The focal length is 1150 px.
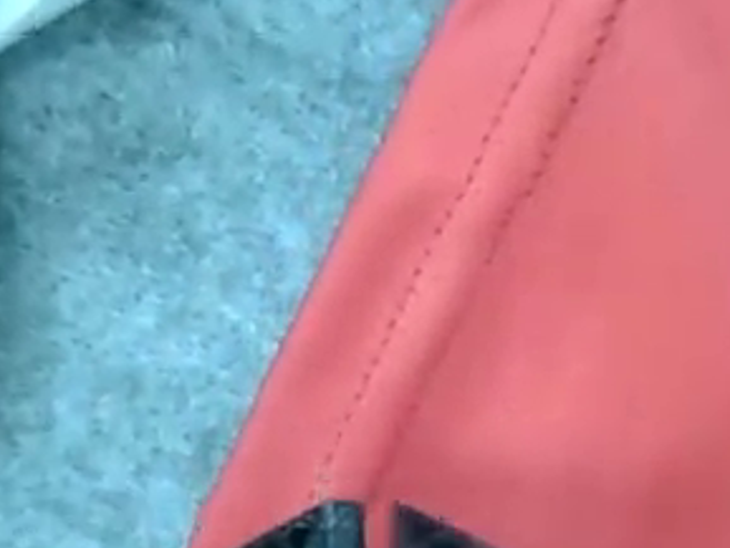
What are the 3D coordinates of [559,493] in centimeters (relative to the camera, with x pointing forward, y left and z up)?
(13.4, -2.3, -2.6)

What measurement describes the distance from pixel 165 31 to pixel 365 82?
0.080 ft

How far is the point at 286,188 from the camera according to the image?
141 mm

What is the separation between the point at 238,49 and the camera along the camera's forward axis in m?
0.14

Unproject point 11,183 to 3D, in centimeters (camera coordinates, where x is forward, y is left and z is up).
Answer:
(14.0, 4.2, 1.1)

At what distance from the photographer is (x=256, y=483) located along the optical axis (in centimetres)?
13.6

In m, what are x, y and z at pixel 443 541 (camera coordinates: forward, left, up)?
(0.116, -0.008, -0.027)

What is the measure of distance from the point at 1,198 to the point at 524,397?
67 millimetres

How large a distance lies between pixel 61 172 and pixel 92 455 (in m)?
0.03

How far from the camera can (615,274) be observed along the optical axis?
5.32 inches

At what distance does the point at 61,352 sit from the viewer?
14.0 cm

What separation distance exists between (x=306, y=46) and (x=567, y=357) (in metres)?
0.05

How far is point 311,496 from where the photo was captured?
0.439 feet

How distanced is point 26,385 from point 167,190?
0.03 m

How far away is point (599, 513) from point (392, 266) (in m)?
0.04

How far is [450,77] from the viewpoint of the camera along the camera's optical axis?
0.445ft

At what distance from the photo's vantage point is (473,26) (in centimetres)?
13.6

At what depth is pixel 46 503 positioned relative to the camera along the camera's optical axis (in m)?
0.14
